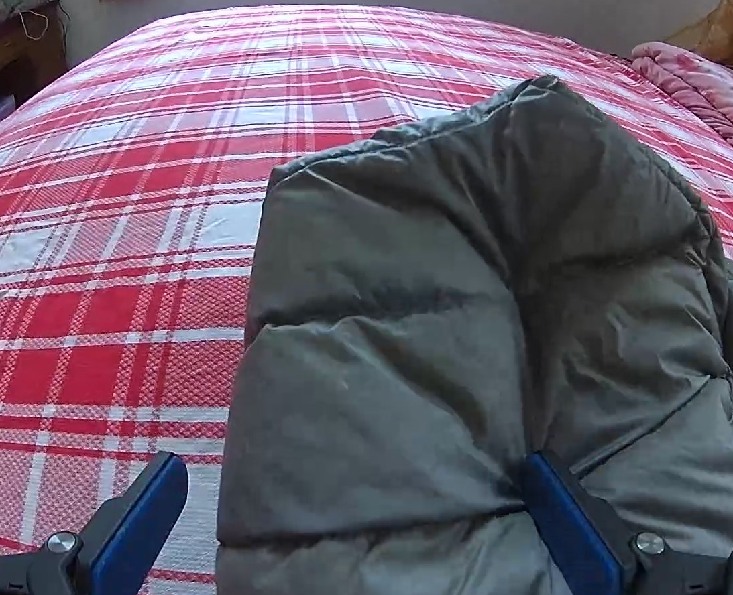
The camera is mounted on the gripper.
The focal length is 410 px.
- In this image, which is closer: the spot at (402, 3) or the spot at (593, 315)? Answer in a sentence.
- The spot at (593, 315) is in front.
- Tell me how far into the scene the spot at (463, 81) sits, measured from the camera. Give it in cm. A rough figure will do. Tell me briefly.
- Looks like 46 centimetres.
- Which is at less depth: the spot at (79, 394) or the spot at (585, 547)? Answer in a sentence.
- That's the spot at (585, 547).
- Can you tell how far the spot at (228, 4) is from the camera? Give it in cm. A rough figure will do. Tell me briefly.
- Around 152 centimetres.
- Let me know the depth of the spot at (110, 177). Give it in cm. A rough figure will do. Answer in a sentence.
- It's 27 centimetres away.
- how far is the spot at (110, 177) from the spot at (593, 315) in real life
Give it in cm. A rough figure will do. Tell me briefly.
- Best guess: 33 centimetres.
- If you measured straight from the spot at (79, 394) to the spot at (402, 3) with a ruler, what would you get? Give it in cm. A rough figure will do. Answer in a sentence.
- I get 207 centimetres.
